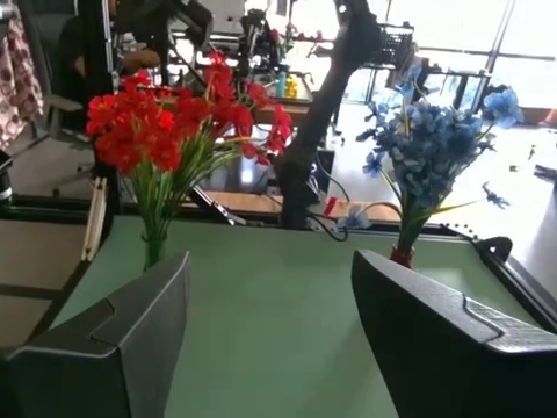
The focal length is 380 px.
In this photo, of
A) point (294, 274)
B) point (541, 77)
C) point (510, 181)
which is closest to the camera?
point (294, 274)

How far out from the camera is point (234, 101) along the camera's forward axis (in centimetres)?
41.6

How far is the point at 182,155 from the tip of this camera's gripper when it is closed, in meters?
0.331

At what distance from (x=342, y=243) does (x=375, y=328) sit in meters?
0.675

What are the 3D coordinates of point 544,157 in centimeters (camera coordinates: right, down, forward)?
(256.8, -50.2, 384.2)

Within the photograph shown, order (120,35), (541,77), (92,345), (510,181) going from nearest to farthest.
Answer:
(92,345) → (120,35) → (510,181) → (541,77)

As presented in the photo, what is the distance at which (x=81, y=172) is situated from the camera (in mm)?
2665

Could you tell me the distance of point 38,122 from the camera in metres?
3.302

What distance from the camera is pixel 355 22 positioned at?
0.588m

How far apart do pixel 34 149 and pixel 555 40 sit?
5238mm

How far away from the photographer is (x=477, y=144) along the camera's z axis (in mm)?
383

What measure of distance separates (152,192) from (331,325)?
0.323 metres

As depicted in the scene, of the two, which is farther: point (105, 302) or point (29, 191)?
point (29, 191)

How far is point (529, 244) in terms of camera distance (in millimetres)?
2525

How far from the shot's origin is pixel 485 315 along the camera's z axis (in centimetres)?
7.0

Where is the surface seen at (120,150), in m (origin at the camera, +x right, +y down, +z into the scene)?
(-0.170, -0.063, 0.386)

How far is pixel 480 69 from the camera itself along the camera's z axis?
4483 millimetres

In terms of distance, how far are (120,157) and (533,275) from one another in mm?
2443

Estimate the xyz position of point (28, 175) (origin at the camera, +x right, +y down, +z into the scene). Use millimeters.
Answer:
(-1830, -242, 2575)

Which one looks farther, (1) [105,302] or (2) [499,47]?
(2) [499,47]

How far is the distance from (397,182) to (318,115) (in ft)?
0.889

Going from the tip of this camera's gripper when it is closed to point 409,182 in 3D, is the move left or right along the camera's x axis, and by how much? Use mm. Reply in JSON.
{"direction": "right", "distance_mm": 139}

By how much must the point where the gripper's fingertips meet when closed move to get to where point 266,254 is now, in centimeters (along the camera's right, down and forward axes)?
(-2.5, 6.7, 58.4)

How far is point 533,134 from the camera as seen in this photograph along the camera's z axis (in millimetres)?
4419

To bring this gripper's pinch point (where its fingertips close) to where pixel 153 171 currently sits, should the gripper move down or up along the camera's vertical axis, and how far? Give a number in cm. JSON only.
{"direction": "up", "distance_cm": 5.9}

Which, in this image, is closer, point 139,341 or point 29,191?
point 139,341

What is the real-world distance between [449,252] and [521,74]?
4.575 m
